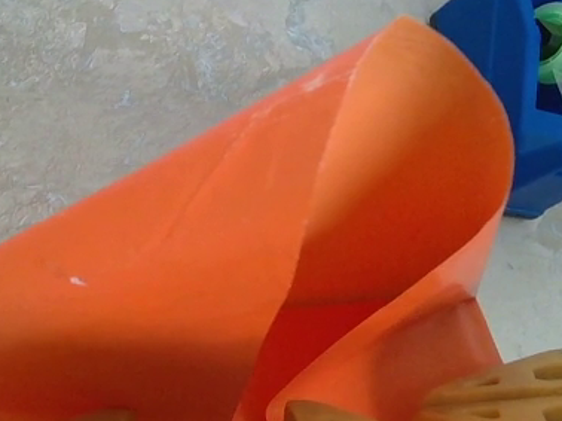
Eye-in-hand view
> Compare the depth of the spot at (128, 264) and the spot at (405, 389). Which is farther?
[A] the spot at (128, 264)
[B] the spot at (405, 389)
[B] the spot at (405, 389)
> From where this photo was taken, how far away is the spot at (469, 336)?
[A] 8.4 inches
[B] 5.4 inches
[B] 5.4 inches
> Can you measure the spot at (439, 380) to the spot at (128, 264)?
[A] 3.3 inches
[B] 0.8 inches
[C] 1.6 inches
[A] 3.3 inches
> How far away from the viewer does the spot at (179, 342) sit?
[A] 3.1 inches
[B] 6.9 inches
[C] 2.0 inches
[D] 4.6 inches
[A] 3.1 inches
